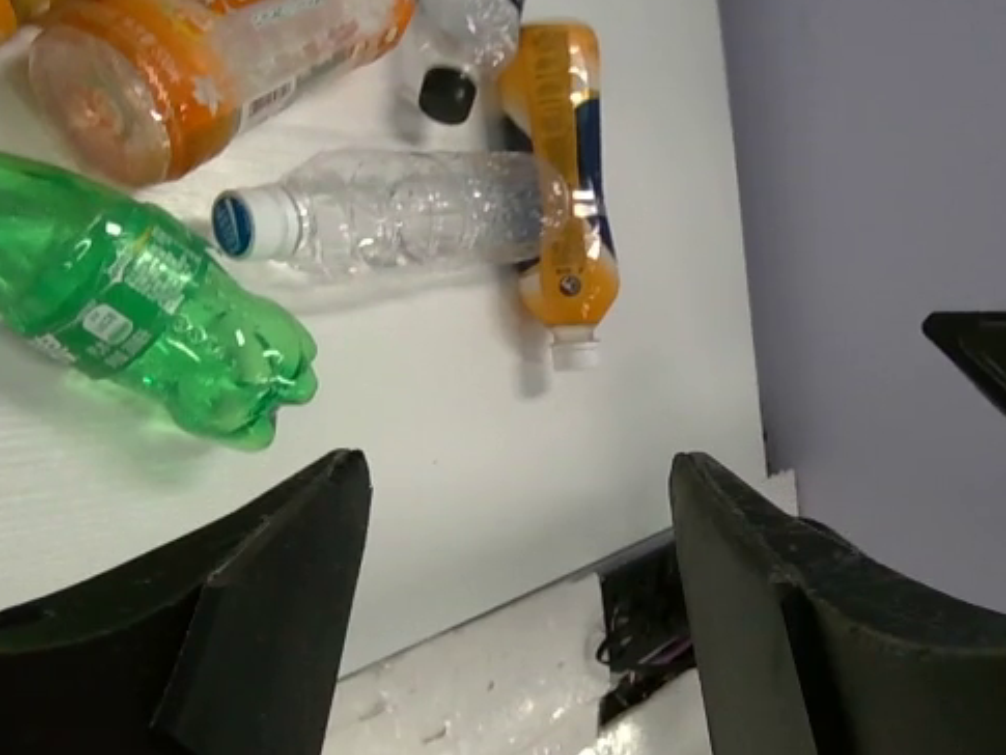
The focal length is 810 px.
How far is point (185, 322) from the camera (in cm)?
28.6
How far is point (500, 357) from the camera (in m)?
0.510
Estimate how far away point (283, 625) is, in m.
0.101
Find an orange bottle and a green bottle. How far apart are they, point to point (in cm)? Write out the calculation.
Orange bottle: pixel (166, 69), depth ≈ 27.7 cm
Green bottle: pixel (94, 272), depth ≈ 26.2 cm
Difference across the image ≈ 7.4 cm
Depth difference = 27.7 − 26.2 = 1.5 cm
Straight-line distance = √(difference across the image² + depth difference²) = √(7.4² + 1.5²) = 7.6 cm
